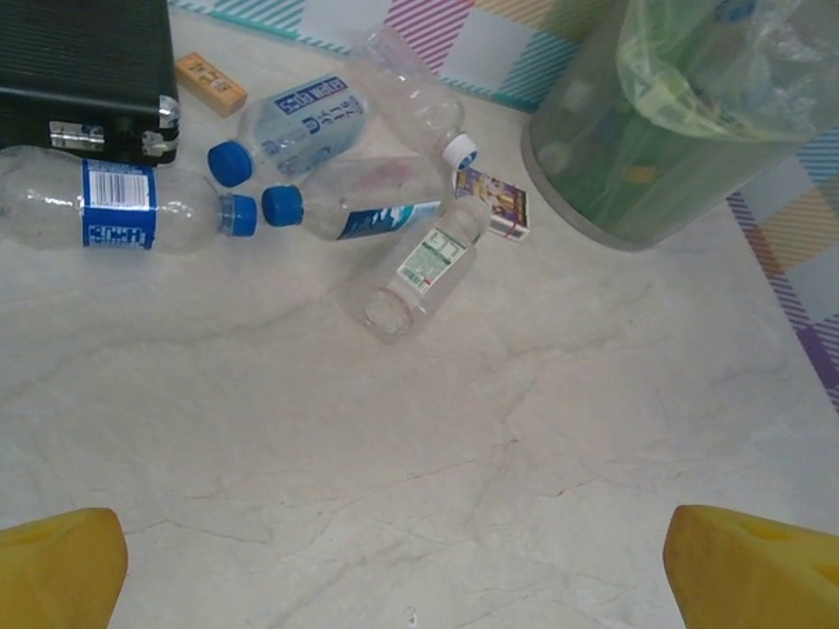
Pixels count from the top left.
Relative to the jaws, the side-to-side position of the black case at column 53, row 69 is 217mm left.
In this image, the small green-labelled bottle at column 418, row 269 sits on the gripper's right.
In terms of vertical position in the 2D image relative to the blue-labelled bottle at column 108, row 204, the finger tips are further down.
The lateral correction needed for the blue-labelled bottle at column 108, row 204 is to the left.
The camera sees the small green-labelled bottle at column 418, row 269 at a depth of 395mm.
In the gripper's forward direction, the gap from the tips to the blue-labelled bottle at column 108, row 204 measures 264mm.
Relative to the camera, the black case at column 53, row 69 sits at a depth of 345mm.
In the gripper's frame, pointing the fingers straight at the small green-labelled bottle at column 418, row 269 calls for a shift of 21mm right and 60mm down.
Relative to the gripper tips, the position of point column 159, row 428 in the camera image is higher.
